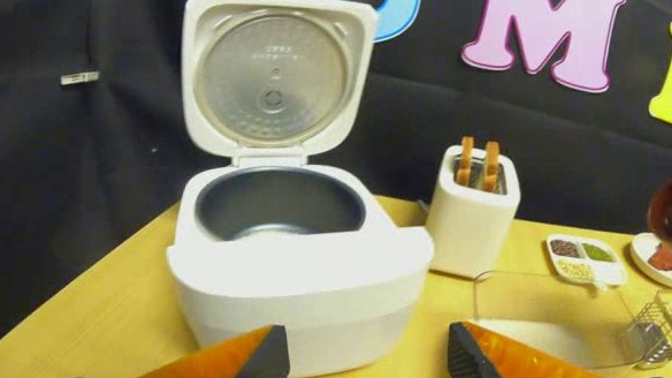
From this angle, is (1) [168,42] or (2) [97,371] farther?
(1) [168,42]

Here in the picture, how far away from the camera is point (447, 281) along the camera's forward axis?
525 millimetres

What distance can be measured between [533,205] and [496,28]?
43.6 cm

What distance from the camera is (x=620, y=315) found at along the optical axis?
1.383 ft

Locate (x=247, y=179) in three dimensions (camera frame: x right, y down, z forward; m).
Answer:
(-0.116, -0.014, 0.475)

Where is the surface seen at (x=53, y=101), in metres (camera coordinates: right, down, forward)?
(-0.677, -0.214, 0.659)

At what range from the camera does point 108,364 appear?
316mm

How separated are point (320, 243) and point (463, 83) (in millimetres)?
563

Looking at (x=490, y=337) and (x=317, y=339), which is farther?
(x=317, y=339)

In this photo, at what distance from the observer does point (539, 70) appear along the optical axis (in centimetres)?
62.9

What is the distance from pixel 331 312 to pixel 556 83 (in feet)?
2.21

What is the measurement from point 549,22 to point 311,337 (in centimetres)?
74.7

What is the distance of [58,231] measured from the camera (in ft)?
2.45

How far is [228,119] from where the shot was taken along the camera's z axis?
0.46 meters

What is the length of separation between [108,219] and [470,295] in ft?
3.10

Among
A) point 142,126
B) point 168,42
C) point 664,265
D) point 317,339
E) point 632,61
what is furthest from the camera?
point 142,126

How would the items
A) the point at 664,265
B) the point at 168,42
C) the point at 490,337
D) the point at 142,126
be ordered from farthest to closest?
the point at 142,126 → the point at 168,42 → the point at 664,265 → the point at 490,337

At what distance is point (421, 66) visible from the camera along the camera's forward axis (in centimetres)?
68.9

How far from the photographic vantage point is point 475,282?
1.686ft

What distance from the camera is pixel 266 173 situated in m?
0.49

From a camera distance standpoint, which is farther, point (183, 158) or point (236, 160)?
point (183, 158)

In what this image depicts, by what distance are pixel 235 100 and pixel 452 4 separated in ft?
1.61

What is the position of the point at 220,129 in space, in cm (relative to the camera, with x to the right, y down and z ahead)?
(-15.4, -8.7, 46.5)
